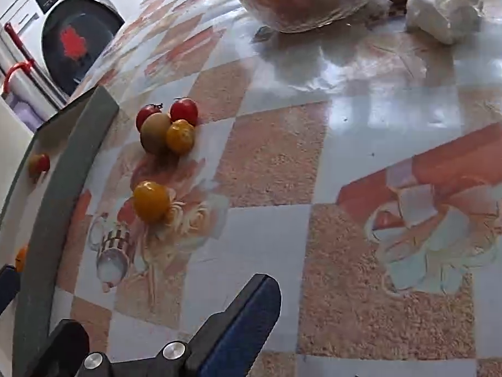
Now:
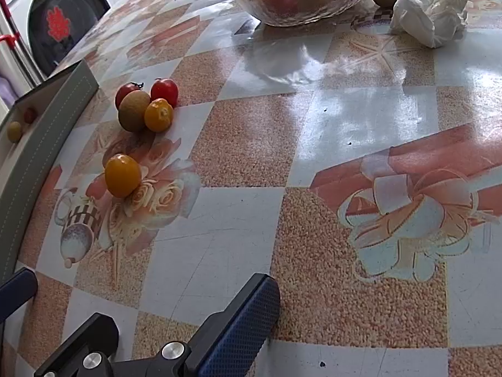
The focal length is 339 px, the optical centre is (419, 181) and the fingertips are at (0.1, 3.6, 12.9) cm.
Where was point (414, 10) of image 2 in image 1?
[427, 9]
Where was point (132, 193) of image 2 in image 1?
[162, 216]
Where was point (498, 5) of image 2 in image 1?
out of view
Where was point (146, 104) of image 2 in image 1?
[167, 126]
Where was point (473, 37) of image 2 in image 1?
[491, 28]
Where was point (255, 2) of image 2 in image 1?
[265, 12]
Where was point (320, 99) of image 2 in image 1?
[340, 108]
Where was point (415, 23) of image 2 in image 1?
[429, 21]
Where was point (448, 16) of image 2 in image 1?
[463, 10]
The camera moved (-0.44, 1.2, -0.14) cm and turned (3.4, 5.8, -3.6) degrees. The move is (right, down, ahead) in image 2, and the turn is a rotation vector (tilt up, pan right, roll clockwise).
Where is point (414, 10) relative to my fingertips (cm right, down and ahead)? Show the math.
Match in image 1: (427, 9)
Lens distortion: noticeable, but triangulation still works here
Without the rotation = (427, 9) rotated by (-3.4, -5.8, 3.6) degrees = (403, 33)
Parallax in y = 33 - 10 = 23 px
Pixels from centre = 33 - 181 = -148 px
Depth = (focal length · move down - pixels from centre · move ahead) / parallax = (339 · 1.2 - (-148) · (-0.14)) / 23 = (406.8 - 20.72) / 23 = 386.08 / 23 = 16.8 cm
Right of the camera ≈ -0.3 cm
Down from the camera ≈ -9.3 cm
From the fingertips = (right, down, depth) - fingertips = (-0.3, -9.3, 16.8) - (0.1, 3.6, 12.9) = (-0.4, -12.9, 3.9) cm
If I closed now, would that point be between the fingertips? no
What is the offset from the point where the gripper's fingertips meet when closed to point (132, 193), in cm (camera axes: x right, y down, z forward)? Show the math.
Match in image 1: (162, 216)
Lens distortion: too large to triangulate
Estimated depth ≈ 13.6 cm
Right of the camera ≈ -15.7 cm
Down from the camera ≈ 0.6 cm
From the fingertips = (right, down, depth) - fingertips = (-15.7, 0.6, 13.6) - (0.1, 3.6, 12.9) = (-15.8, -3.0, 0.7) cm
If I closed now, would that point be between the fingertips? no
